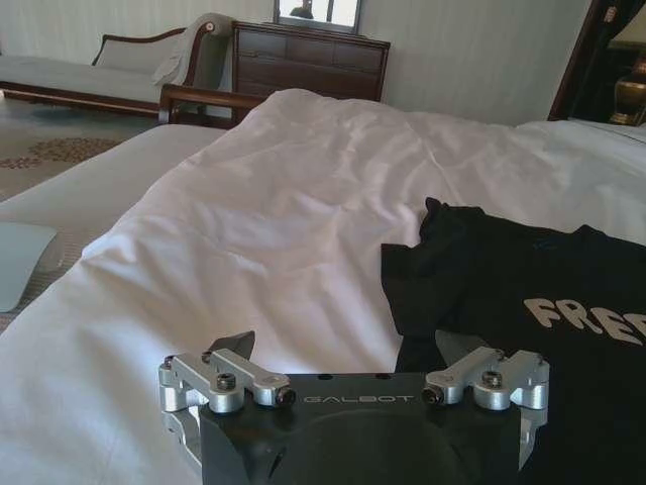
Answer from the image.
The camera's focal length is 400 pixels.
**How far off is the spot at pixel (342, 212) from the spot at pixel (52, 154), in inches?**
100.2 in

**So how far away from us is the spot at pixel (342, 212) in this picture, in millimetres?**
575 mm

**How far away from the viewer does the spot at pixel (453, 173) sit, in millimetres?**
815 mm

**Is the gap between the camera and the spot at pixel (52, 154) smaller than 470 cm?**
Yes

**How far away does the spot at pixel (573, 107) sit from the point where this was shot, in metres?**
3.236 m

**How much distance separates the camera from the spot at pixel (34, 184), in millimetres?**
2016 mm

